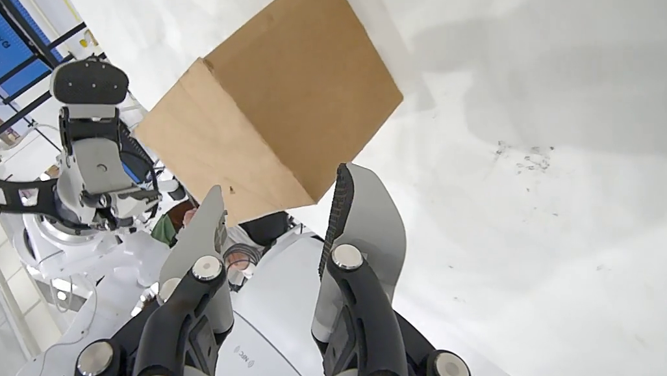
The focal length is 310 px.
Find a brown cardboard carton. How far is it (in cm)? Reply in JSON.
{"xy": [264, 118], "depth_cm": 12.8}
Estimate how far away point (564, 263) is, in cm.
16.4
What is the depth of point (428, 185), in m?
0.202
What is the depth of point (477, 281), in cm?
24.4
